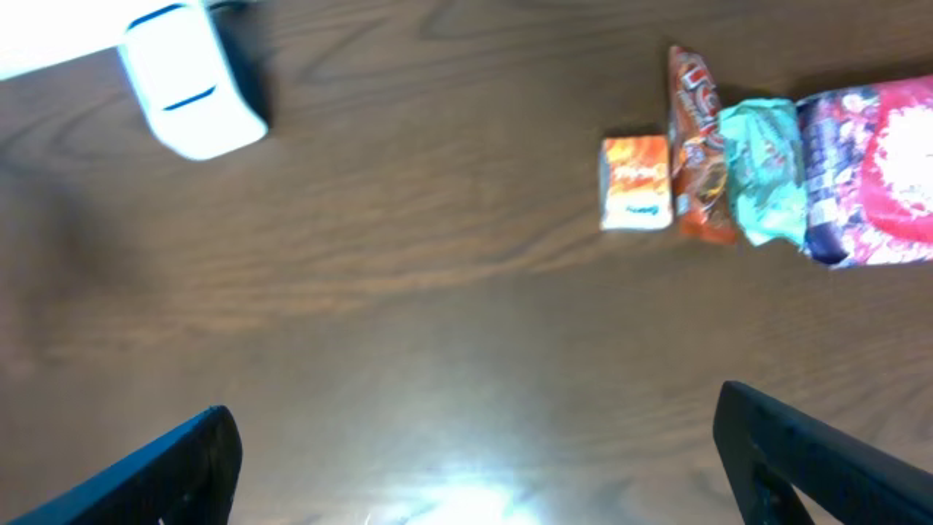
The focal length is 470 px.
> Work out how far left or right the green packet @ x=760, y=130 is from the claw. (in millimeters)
About 226 mm right, I think.
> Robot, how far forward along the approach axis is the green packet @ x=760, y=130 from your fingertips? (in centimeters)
29.8 cm from the fingertips.
